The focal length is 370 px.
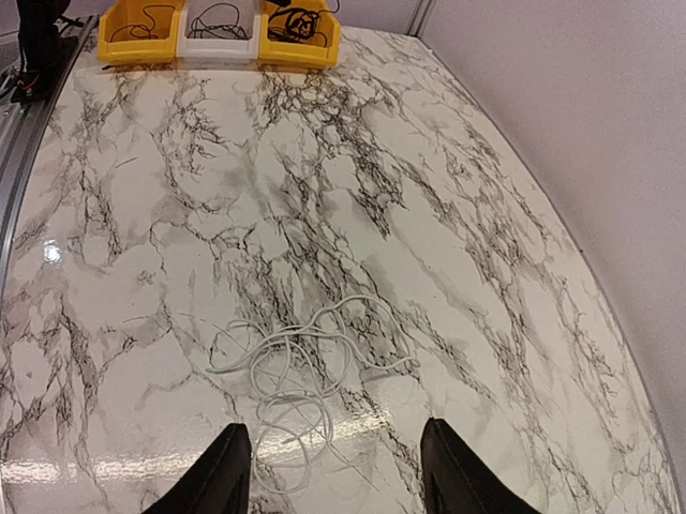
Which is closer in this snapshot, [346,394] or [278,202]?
[346,394]

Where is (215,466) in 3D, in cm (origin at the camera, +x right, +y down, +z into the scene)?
(-2.6, 4.6, 6.9)

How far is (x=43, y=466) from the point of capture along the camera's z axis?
0.597 ft

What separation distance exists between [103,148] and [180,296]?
0.709ft

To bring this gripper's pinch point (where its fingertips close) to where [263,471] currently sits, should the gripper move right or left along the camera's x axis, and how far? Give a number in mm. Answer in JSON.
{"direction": "left", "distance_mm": 52}

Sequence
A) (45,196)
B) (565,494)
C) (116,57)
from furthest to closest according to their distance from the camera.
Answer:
(116,57), (45,196), (565,494)

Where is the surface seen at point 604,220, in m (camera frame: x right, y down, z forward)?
(0.399, -0.051, 0.445)

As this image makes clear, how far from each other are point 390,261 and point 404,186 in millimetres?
114

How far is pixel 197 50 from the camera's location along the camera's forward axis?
1.462 ft

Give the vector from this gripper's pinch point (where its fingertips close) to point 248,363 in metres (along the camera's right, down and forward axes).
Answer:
(-0.068, 0.033, 0.182)

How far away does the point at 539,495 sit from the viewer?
0.854 feet

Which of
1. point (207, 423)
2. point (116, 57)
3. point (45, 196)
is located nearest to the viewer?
point (207, 423)

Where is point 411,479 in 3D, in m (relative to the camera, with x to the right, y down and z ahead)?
(0.061, 0.178, 0.252)

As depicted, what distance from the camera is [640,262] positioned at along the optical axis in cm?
39.3

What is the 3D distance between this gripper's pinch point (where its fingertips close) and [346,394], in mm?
197

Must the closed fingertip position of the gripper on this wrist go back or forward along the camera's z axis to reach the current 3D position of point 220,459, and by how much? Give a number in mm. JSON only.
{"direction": "back", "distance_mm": 23}

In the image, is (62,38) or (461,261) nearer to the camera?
(461,261)

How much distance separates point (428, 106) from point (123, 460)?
61.2 cm

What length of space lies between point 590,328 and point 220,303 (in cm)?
43.7

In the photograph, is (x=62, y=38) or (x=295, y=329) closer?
(x=295, y=329)

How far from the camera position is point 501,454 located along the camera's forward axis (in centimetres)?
27.8

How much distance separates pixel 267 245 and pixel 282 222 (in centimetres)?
3.2

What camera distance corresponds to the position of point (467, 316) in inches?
13.88

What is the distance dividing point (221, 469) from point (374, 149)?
0.436 m

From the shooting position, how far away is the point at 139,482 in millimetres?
203

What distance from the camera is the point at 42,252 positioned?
0.271 metres

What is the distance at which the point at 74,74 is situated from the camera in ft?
1.371
